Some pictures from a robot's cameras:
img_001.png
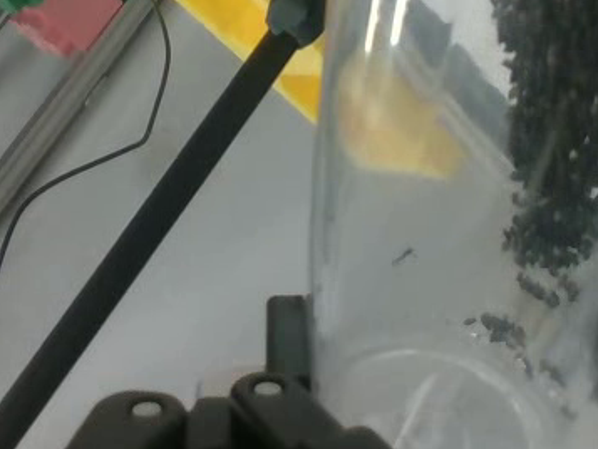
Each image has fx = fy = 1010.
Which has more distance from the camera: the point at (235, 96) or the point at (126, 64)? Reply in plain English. The point at (126, 64) is deeper.
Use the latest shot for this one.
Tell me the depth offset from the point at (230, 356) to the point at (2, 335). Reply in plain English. Roughly 2 feet farther from the camera.
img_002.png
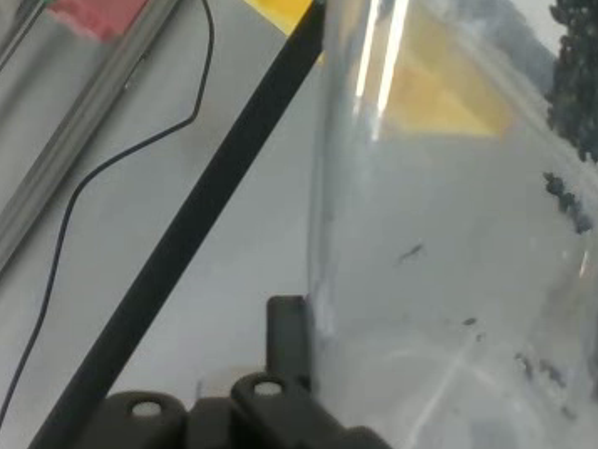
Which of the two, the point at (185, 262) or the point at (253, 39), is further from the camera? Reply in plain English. My answer is the point at (253, 39).
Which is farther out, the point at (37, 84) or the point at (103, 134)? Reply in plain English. the point at (37, 84)
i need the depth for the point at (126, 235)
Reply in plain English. I'd say 7 feet.
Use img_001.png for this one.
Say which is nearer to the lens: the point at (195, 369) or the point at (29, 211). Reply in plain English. The point at (195, 369) is closer.
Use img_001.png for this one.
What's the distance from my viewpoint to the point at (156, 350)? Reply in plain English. About 5 feet from the camera.
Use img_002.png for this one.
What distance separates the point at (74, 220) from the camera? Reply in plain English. 7 feet, roughly.
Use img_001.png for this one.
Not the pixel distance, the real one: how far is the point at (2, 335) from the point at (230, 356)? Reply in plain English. They're about 3 feet apart.
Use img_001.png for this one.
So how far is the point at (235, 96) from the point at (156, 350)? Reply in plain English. Roughly 3 feet in a straight line.
